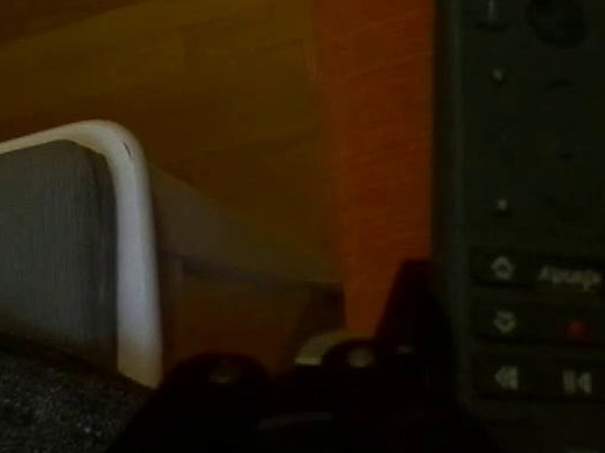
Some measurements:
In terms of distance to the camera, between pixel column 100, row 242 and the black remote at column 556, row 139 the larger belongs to pixel column 100, row 242.
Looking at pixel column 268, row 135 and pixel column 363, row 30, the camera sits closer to pixel column 363, row 30.
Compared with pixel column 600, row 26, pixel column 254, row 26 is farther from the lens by 915 millimeters.
